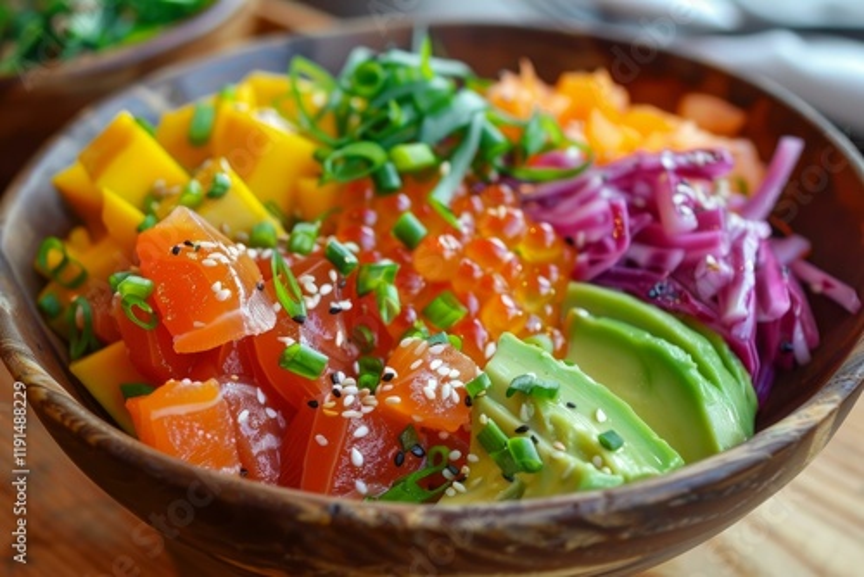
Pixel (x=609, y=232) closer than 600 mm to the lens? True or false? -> True
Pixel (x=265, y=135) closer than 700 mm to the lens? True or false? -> True
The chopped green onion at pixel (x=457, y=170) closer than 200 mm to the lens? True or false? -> False
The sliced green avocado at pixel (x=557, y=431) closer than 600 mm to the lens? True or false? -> True
